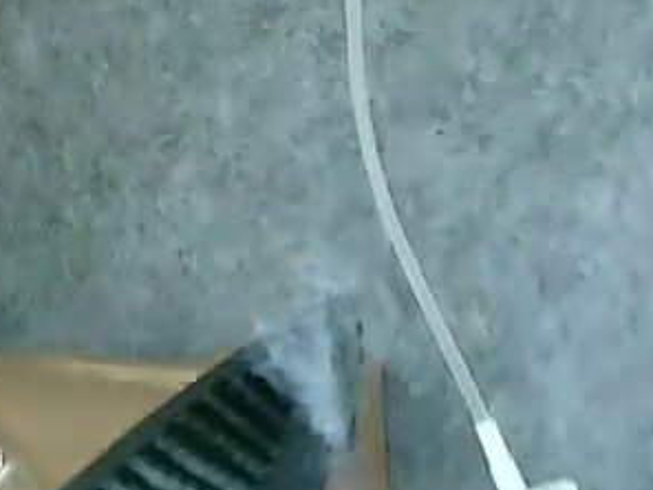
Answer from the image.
(1) Estimate the distance from the camera to pixel [144, 80].
Solution: approx. 0.230 meters
(2) From this vantage point, how far off is pixel [82, 16]?
Solution: approx. 0.235 meters
(3) Now find how far pixel [27, 446] is from pixel [596, 115].
Solution: approx. 0.156 meters
(4) Measure how far pixel [82, 16] and pixel [144, 80] are from each other.
Solution: approx. 0.022 meters
(5) Along the viewing direction, how far away is pixel [51, 442]?
Solution: approx. 0.247 meters
